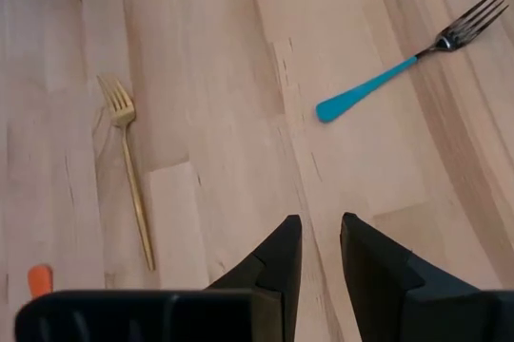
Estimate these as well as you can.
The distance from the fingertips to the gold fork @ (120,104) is 26.8 cm.
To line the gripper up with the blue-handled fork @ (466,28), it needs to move 13.7 cm to the right.
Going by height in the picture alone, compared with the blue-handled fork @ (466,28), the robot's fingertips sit lower.
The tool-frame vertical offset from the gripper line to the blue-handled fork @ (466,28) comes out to 7.9 cm up.
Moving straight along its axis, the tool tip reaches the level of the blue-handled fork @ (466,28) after 19.4 cm.
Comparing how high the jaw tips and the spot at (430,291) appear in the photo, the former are higher.
